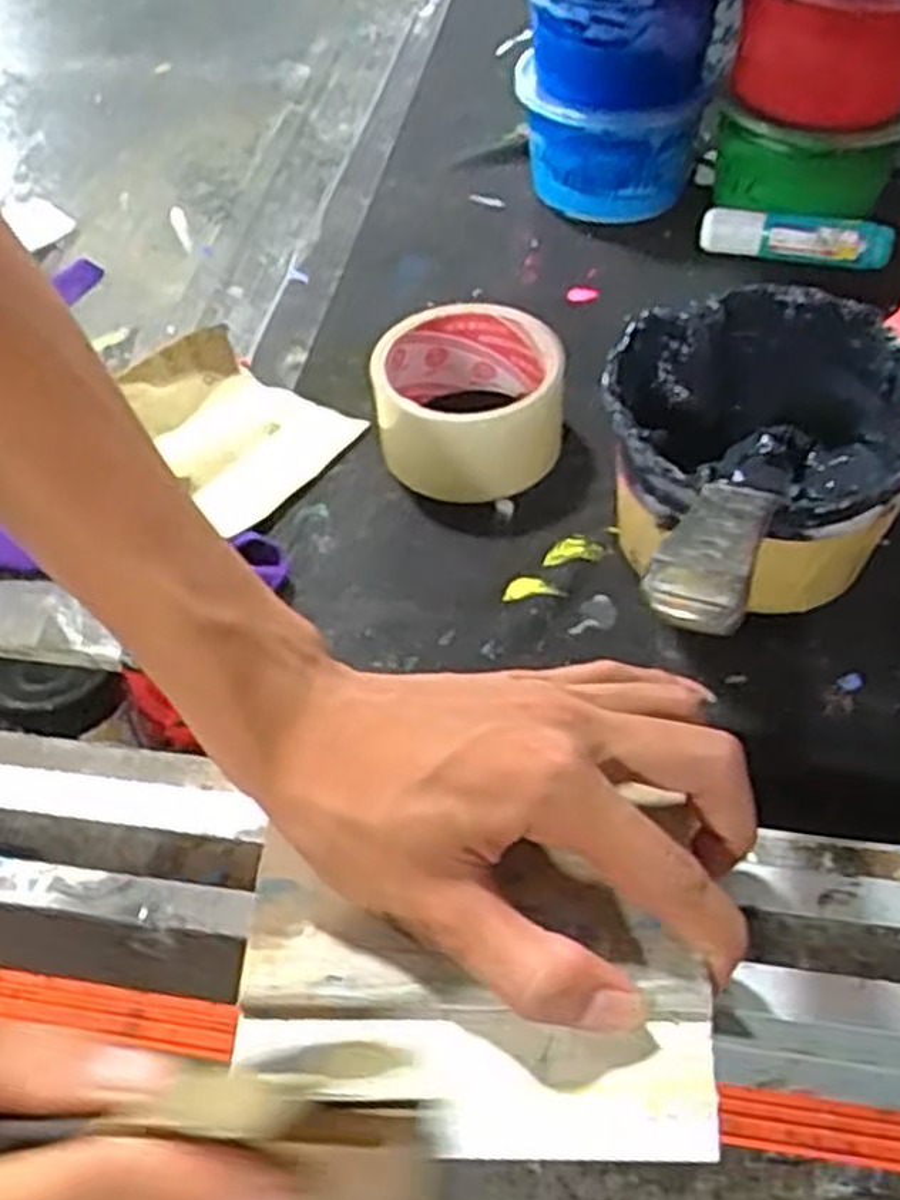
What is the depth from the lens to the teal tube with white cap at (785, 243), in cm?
60.5
